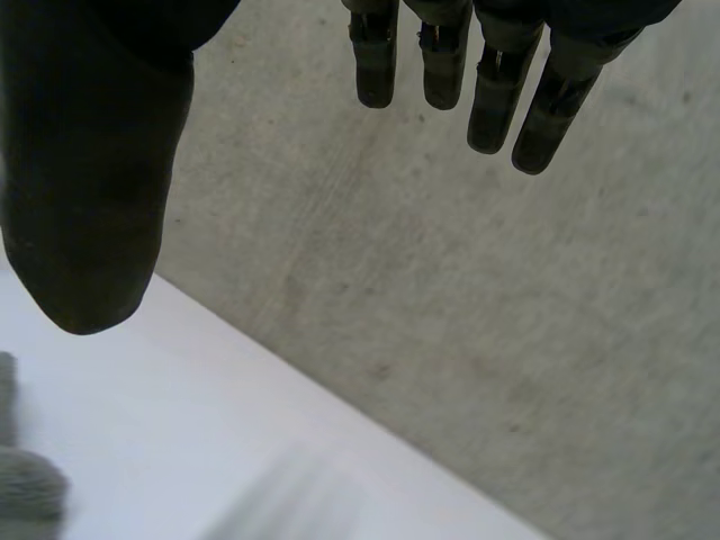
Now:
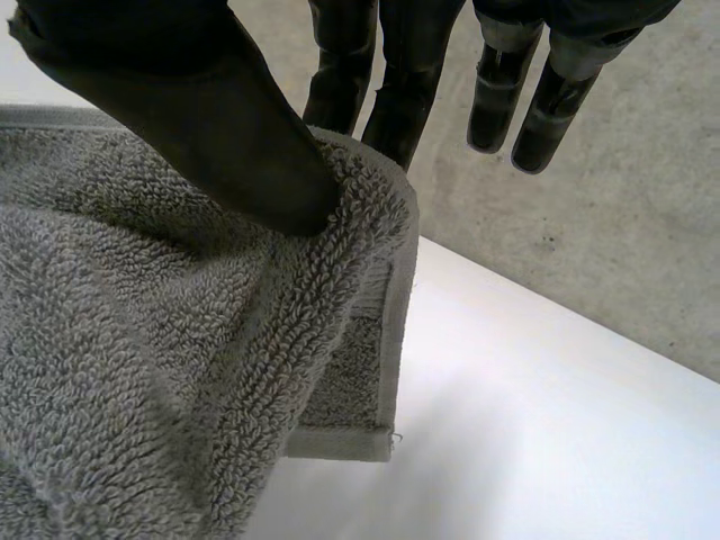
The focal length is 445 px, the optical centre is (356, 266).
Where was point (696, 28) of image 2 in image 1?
[501, 216]
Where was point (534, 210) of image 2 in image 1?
[371, 340]
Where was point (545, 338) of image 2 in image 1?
[368, 476]
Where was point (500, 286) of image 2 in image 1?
[334, 411]
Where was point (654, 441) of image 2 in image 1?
out of view
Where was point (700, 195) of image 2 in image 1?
[499, 347]
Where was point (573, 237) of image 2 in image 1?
[401, 369]
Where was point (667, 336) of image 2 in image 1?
[470, 465]
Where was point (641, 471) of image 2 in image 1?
out of view
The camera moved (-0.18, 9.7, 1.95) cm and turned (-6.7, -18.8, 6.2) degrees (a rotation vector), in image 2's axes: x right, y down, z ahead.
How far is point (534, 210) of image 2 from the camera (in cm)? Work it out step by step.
Match in image 1: (371, 340)
Lens distortion: small
With the camera's turn undone = (371, 340) rotated by (6.7, 18.8, -6.2) degrees = (529, 280)
Disparity in y = 280 - 210 = 70 px
Pixels from centre = 280 - 266 = 14 px
Depth = (focal length * move down - pixels from centre * move ahead) / disparity = (445 * 9.7 - 14 * 1.95) / 70 = (4316.5 - 27.3) / 70 = 4289.2 / 70 = 61.3 cm
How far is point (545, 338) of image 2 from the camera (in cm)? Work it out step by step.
Match in image 1: (368, 476)
Lens distortion: small
With the camera's turn undone = (368, 476) rotated by (6.7, 18.8, -6.2) degrees = (538, 417)
Disparity in y = 417 - 338 = 79 px
Pixels from centre = 417 - 266 = 151 px
Depth = (focal length * move down - pixels from centre * move ahead) / disparity = (445 * 9.7 - 151 * 1.95) / 79 = (4316.5 - 294.45) / 79 = 4022.05 / 79 = 50.9 cm
